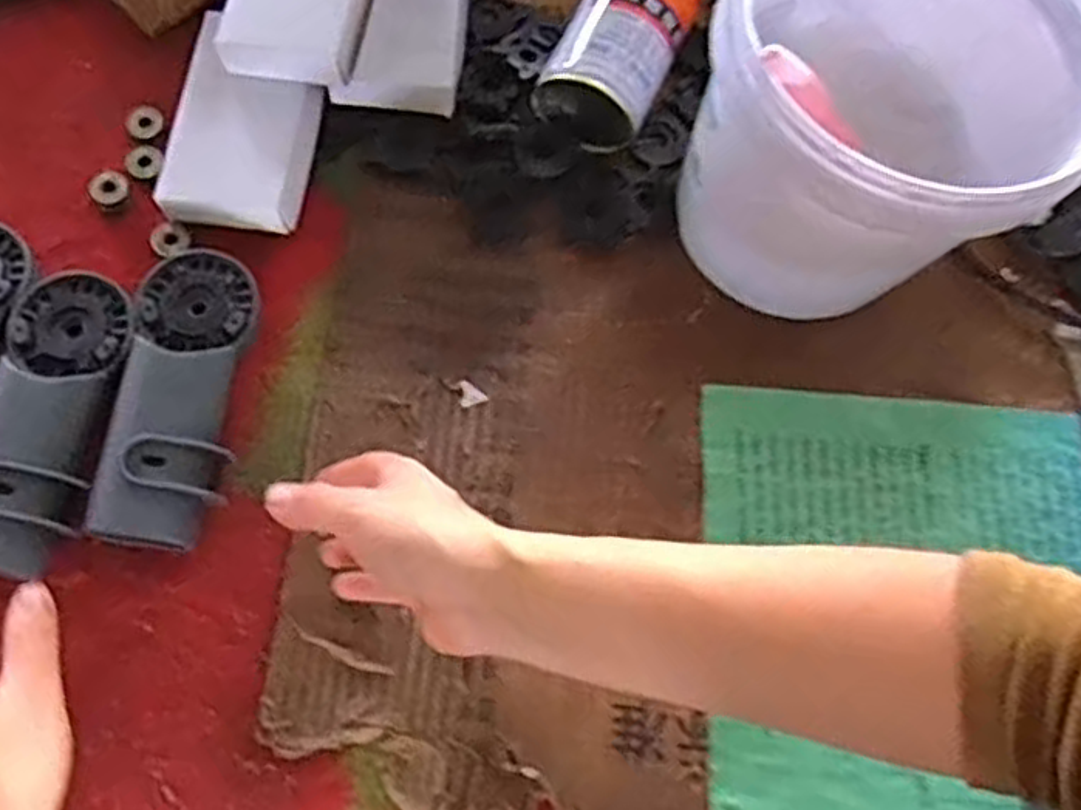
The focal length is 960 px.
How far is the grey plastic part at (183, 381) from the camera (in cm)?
50.6
